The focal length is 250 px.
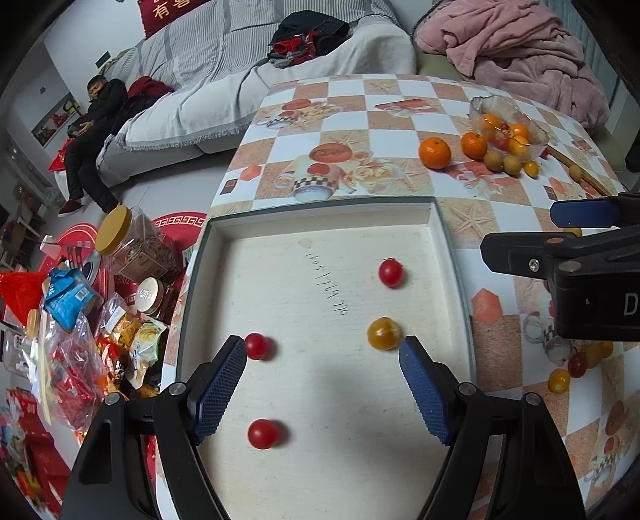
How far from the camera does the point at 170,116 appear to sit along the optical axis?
2.653 ft

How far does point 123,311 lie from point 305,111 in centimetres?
50.2

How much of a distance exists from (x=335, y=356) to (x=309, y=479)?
100 mm

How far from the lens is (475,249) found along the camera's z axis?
197 mm

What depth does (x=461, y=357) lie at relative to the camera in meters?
0.141

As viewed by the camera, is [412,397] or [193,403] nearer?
[193,403]

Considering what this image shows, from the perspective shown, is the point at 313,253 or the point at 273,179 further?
the point at 273,179

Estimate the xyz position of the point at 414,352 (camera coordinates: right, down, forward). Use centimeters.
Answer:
(4.0, 3.4, 9.8)

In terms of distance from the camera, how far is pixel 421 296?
184mm

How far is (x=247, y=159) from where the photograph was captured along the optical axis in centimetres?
30.5

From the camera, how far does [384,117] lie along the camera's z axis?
30.4 centimetres

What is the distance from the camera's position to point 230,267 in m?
0.225

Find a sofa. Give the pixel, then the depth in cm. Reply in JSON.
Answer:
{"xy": [224, 80], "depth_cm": 73.3}

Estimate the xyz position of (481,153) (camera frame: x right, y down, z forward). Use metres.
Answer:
(0.194, -0.146, 0.229)

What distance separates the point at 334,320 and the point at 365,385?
0.055 m

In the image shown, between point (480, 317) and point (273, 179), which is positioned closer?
point (480, 317)

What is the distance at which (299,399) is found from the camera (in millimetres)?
163

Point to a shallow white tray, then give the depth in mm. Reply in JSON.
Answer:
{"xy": [312, 216], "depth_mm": 214}

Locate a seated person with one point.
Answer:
(94, 132)

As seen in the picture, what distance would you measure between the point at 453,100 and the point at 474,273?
0.345 m
